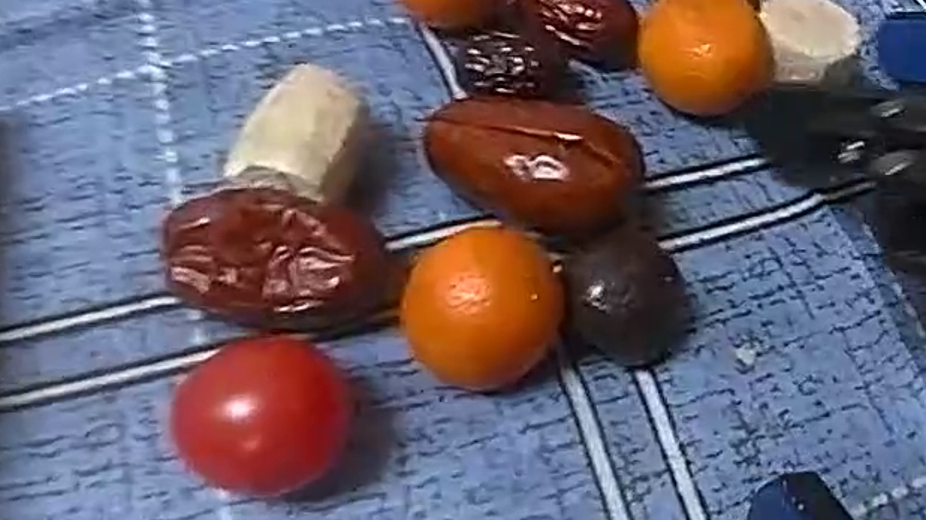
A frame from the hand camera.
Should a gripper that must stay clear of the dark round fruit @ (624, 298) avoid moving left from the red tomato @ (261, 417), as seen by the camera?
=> no
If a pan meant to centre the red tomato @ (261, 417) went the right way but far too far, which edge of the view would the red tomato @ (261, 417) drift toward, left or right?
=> right
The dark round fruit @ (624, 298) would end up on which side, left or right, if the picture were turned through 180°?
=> left
